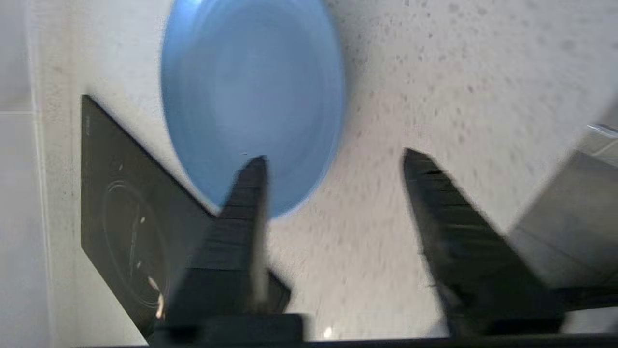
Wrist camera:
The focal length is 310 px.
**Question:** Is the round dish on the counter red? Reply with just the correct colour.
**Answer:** Blue

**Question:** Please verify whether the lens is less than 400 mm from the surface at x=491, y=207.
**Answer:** Yep

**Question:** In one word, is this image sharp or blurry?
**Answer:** Blurry

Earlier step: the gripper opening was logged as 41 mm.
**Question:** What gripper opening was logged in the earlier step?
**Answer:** The gripper opening was logged as 41 mm.

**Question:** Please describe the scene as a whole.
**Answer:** A wrist or hand-held camera looks down at a pale speckled countertop, with two dark gripper fingers reaching in from the bottom. A blue plate lies near the top, and a flat black panel with a circular marking, which looks like a cooktop, is on the left. A grey area is visible at the right edge.

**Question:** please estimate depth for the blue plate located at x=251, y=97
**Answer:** Estimated at 257 mm.

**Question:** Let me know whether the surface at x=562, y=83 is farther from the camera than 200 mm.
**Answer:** Nope

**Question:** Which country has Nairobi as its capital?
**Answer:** Kenya

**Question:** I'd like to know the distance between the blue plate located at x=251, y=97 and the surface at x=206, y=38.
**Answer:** Around 67 mm.

